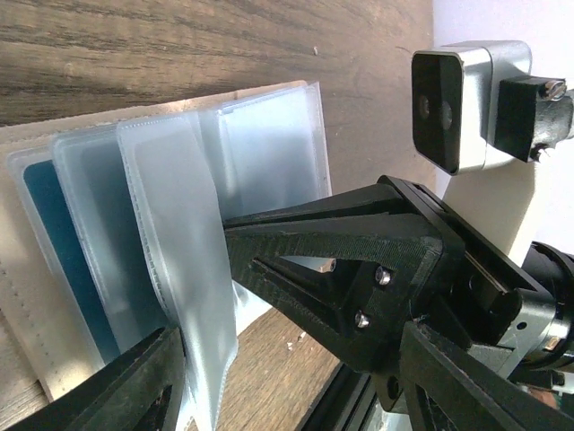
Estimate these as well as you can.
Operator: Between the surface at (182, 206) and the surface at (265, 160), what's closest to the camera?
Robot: surface at (182, 206)
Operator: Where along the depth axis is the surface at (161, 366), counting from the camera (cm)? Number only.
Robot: 8.0
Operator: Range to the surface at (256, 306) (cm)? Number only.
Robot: 16.7
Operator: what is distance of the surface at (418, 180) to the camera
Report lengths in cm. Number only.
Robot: 49.1
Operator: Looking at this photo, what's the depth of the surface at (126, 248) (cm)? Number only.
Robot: 9.6
